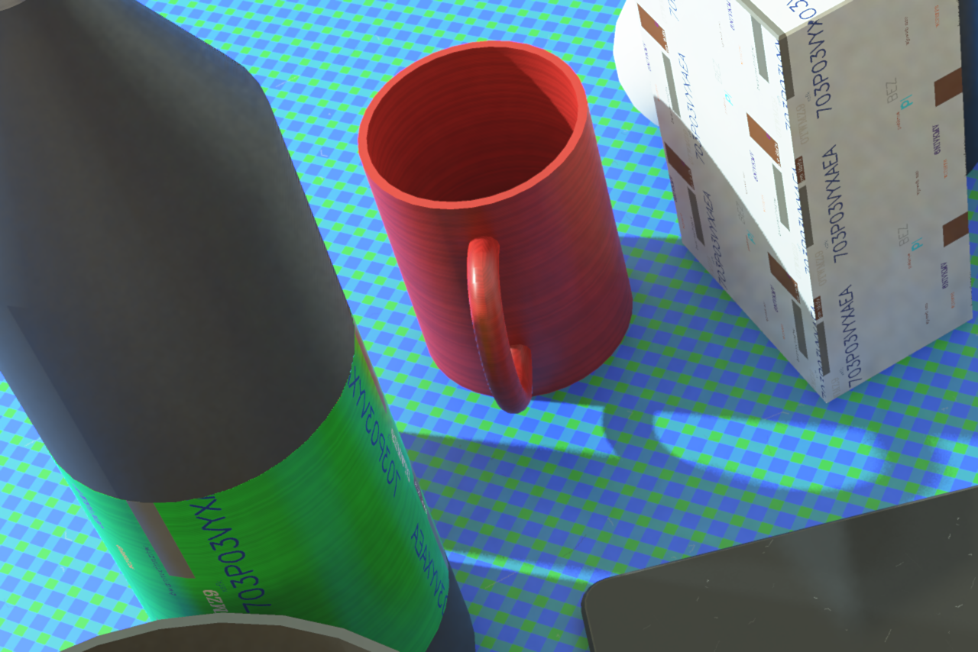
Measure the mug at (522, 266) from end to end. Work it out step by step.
Physical size ≈ 12.3 cm
Edge pixels: (445, 49), (566, 387)
Size in pixels = √((566 - 445)² + (387 - 49)²) = 359 px
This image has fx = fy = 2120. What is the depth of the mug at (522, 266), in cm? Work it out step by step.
Depth = focal length · physical size / size in pixels = 2120 · 12.3 / 359 = 72.6 cm
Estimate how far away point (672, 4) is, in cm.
64.5
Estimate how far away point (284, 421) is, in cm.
53.1
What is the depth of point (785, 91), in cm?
59.7
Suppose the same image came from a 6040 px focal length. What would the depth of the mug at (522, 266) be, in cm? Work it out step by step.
Depth = focal length · physical size / size in pixels = 6040 · 12.3 / 359 = 206.9 cm
